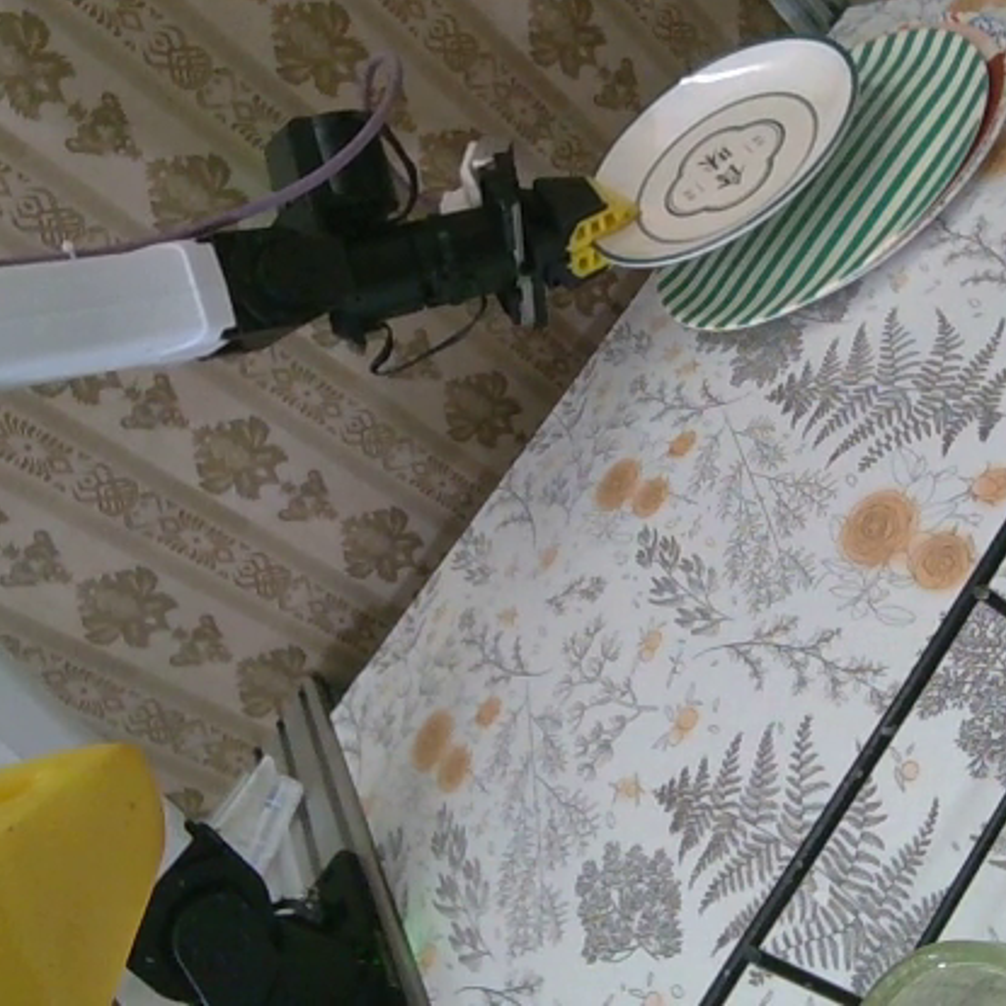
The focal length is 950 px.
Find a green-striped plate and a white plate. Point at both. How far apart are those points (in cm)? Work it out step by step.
Green-striped plate: pixel (915, 119), depth ≈ 58.0 cm
White plate: pixel (721, 151), depth ≈ 63.8 cm
Offset across the image ≈ 11.3 cm
Depth offset = 63.8 - 58.0 = 5.8 cm
Total distance = √(offset across the image² + depth offset²) = √(11.3² + 5.8²) = 12.7 cm
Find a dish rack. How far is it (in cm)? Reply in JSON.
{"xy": [747, 956], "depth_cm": 23.4}
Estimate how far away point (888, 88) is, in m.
0.622
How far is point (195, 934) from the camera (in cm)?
43.0
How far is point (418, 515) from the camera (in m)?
0.802
